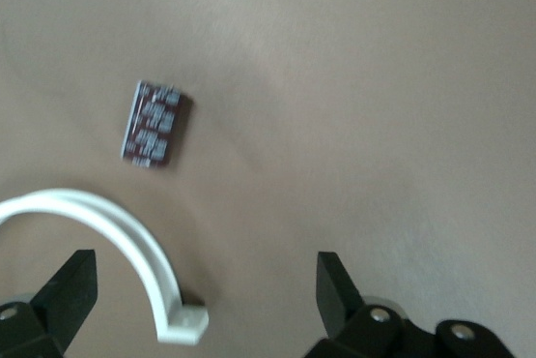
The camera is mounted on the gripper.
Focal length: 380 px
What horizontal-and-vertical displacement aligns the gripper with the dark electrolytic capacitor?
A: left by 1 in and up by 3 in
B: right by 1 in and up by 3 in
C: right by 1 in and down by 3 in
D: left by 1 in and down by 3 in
A
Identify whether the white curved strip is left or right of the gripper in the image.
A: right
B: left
B
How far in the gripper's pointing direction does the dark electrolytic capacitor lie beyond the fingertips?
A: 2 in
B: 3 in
A
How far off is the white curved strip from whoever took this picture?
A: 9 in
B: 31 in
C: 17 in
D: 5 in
A
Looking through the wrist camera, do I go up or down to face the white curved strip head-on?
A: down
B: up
A
